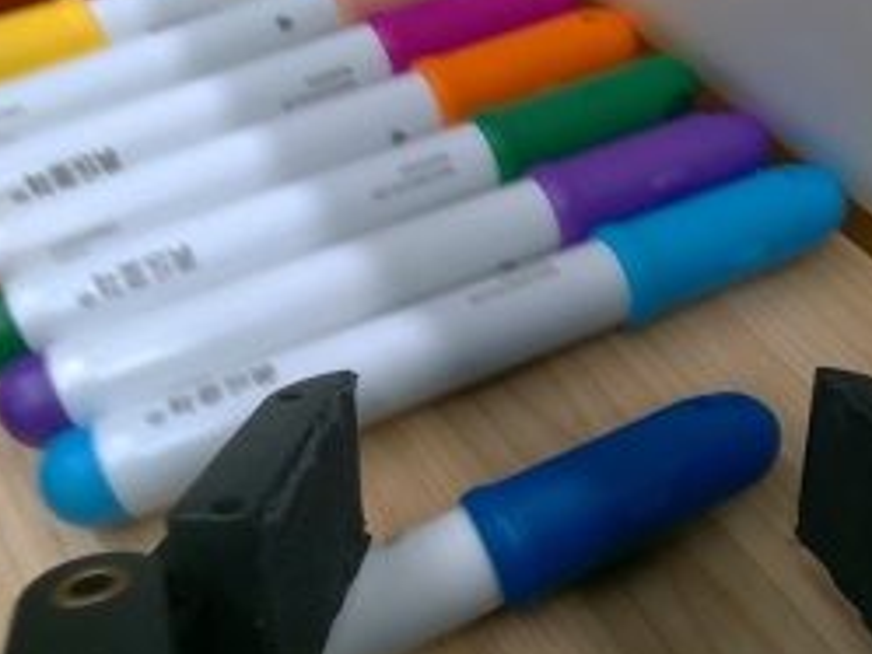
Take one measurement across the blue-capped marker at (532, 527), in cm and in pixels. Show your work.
Real size ≈ 1.5 cm
Edge pixels: (512, 480), (557, 586)
Size in pixels = √((557 - 512)² + (586 - 480)²) = 115 px
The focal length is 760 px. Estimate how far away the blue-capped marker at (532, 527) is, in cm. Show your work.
Depth = focal length × real size / size in pixels = 760 × 1.5 / 115 = 9.9 cm
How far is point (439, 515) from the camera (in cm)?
10.4
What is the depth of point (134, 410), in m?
0.106
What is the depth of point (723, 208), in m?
0.129
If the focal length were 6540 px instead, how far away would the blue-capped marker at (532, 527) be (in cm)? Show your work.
Depth = focal length × real size / size in pixels = 6540 × 1.5 / 115 = 85.3 cm
